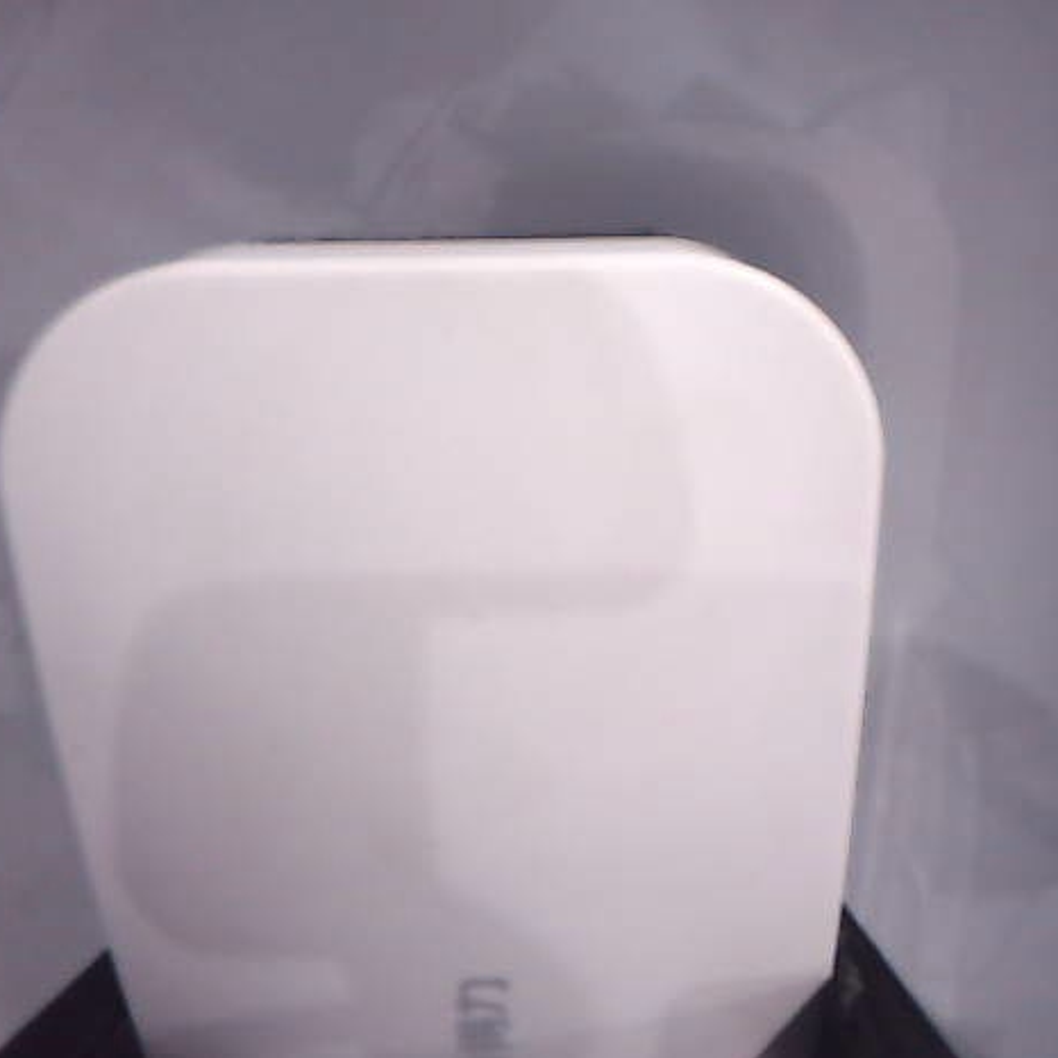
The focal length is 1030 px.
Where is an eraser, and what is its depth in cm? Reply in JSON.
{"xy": [452, 661], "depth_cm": 7.6}
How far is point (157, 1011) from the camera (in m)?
0.083
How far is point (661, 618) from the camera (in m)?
0.077
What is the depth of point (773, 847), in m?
0.084
